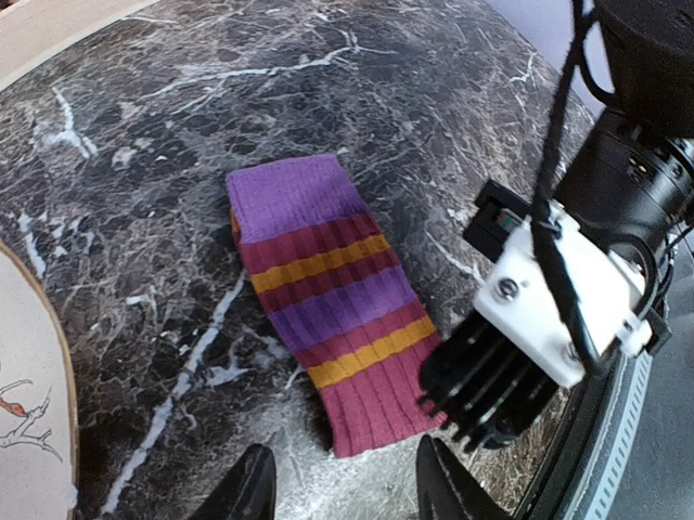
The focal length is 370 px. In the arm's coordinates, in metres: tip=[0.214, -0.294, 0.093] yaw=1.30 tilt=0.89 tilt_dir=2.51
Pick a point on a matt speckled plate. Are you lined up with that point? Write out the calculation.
Matt speckled plate: at (37, 384)
Spot straight below the gripper: (274, 435)
Offset right in the picture: about -0.110 m
Offset up in the picture: about 0.012 m
Picture right, in the arm's axes = (cos(yaw), sin(yaw)) = (cos(1.30), sin(1.30)) = (0.267, 0.964)
Picture up, in the arm's axes = (-sin(yaw), cos(yaw)) = (-0.964, 0.267)
Move = offset right * picture right + offset up * picture up = -0.110 * (0.267, 0.964) + 0.012 * (-0.964, 0.267) = (-0.041, -0.103) m
Target = tip + move = (0.214, -0.294) + (-0.041, -0.103) = (0.173, -0.397) m
Length of the move = sqrt((-0.041)^2 + (-0.103)^2) = 0.111 m
Lined up (within 0.02 m)? 0.111 >= 0.02, so no
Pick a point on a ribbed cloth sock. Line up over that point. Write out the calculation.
Ribbed cloth sock: at (341, 303)
Spot straight below the gripper: (274, 435)
Offset right in the picture: about 0.030 m
Offset up in the picture: about 0.065 m
Picture right, in the arm's axes = (cos(yaw), sin(yaw)) = (cos(1.30), sin(1.30)) = (0.267, 0.964)
Picture up, in the arm's axes = (-sin(yaw), cos(yaw)) = (-0.964, 0.267)
Move = offset right * picture right + offset up * picture up = 0.030 * (0.267, 0.964) + 0.065 * (-0.964, 0.267) = (-0.055, 0.046) m
Target = tip + move = (0.214, -0.294) + (-0.055, 0.046) = (0.159, -0.248) m
Length of the move = sqrt((-0.055)^2 + 0.046^2) = 0.072 m
Lined up already (within 0.02 m)? 0.072 >= 0.02, so no
